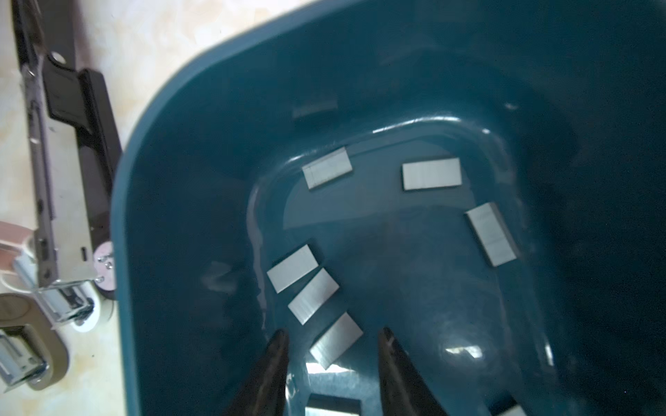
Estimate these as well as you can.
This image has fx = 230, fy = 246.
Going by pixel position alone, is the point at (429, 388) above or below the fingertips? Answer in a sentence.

The point at (429, 388) appears below the fingertips in the camera image.

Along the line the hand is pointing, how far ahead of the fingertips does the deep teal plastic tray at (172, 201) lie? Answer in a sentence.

Moving straight along its axis, the tool tip reaches the level of the deep teal plastic tray at (172, 201) after 2.2 cm.

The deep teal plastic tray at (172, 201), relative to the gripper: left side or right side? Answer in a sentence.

Aligning the TCP with the deep teal plastic tray at (172, 201) requires a shift to the left.

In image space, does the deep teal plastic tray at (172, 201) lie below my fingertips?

No.

